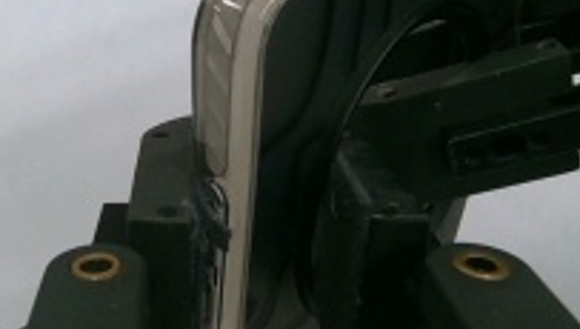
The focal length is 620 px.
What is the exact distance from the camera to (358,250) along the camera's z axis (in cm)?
8.2

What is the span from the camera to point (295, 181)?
0.296 ft

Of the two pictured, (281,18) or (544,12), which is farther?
(544,12)

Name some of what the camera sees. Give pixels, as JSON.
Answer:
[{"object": "clear-edged patterned case", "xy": [295, 121]}]

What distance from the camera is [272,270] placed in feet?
0.305

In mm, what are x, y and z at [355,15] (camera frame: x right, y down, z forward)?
(9, -20, 87)

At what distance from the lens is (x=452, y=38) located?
0.105 metres

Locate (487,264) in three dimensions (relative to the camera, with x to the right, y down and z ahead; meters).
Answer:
(0.024, 0.012, 0.082)

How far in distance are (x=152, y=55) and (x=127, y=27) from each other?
0.083ft

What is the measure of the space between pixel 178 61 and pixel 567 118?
0.249 meters

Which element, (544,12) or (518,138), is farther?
(544,12)

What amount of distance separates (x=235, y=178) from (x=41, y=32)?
0.272 meters

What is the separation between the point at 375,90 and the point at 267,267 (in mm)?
32

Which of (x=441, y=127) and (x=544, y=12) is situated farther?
(x=544, y=12)

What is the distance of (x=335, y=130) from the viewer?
0.304ft

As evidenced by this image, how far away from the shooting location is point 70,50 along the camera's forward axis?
313 mm

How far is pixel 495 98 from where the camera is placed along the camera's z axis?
10.1 cm

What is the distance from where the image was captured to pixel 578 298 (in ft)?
1.022
